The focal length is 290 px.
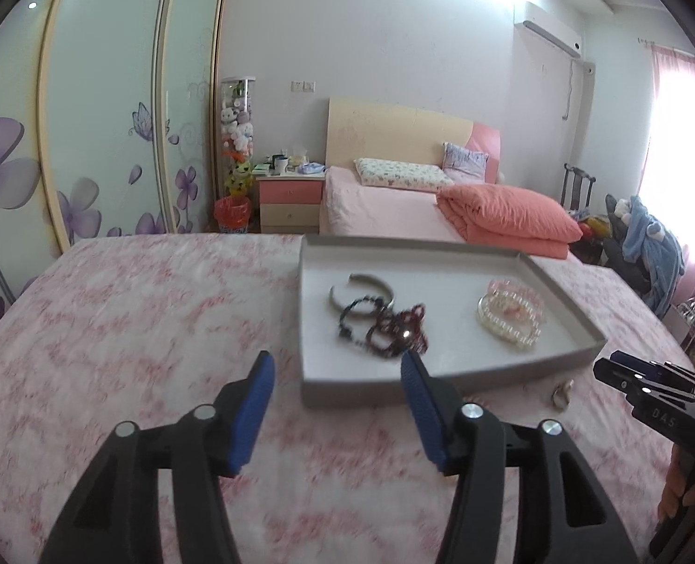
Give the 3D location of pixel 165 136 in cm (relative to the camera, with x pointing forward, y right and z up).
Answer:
(109.6, -91.8, 74.8)

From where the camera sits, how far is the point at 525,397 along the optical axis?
0.198 meters

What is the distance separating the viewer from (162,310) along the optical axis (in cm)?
24.3

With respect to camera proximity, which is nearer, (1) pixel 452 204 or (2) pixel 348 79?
(1) pixel 452 204

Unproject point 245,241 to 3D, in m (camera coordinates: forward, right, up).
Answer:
(0.380, -0.143, 0.057)

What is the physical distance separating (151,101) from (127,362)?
1425 mm

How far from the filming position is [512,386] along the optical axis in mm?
209

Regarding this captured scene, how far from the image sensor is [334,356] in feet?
0.734

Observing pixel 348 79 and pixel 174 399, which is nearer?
pixel 174 399

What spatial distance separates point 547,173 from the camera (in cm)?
228.3

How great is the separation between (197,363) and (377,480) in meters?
0.161

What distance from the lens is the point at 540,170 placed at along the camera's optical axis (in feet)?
7.416

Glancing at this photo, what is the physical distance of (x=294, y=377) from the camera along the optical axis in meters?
0.204

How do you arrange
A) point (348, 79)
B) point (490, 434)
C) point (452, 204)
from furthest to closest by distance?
point (348, 79) → point (452, 204) → point (490, 434)

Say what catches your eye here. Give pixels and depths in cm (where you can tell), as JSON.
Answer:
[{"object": "grey tray", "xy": [379, 392], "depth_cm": 17.5}, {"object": "flowered wardrobe", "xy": [84, 146]}, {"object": "pink nightstand", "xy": [289, 202], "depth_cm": 189.1}, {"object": "orange folded duvet", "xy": [507, 215], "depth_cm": 110.4}, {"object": "silver bangle", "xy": [363, 290]}]

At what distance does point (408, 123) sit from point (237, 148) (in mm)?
1279

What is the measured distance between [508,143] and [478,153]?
1.515 ft

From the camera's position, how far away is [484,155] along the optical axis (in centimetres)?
202.7
